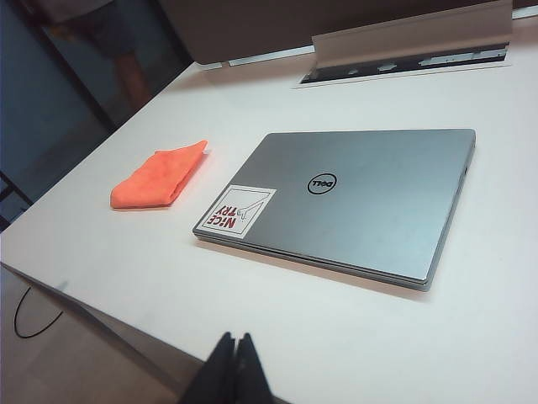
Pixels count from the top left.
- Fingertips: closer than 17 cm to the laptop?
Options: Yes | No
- No
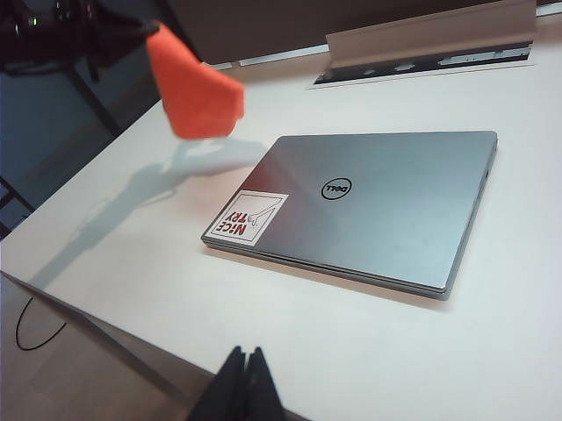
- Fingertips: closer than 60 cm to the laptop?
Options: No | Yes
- Yes
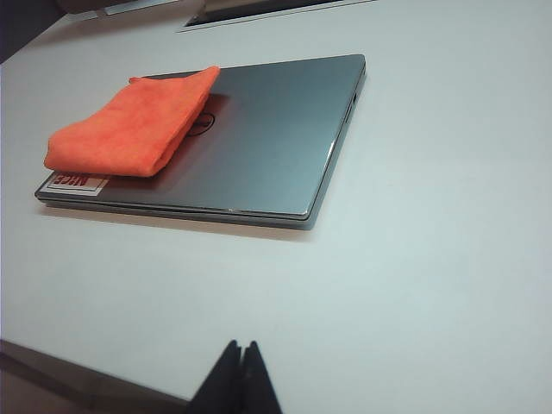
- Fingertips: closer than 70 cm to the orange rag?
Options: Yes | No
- Yes
